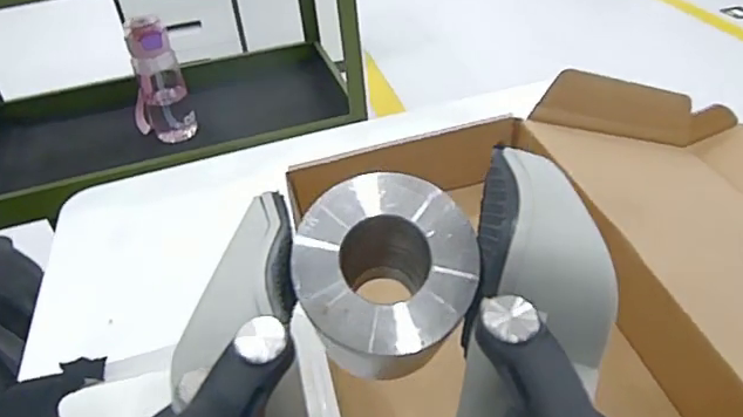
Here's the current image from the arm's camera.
What gripper opening do I need for the shiny metal bushing seen at (384, 225)? (in mm)
Somewhere near 38 mm.
In this picture, how far from the camera is the shiny metal bushing seen at (384, 225)? (in mm)
Estimated at 119 mm.
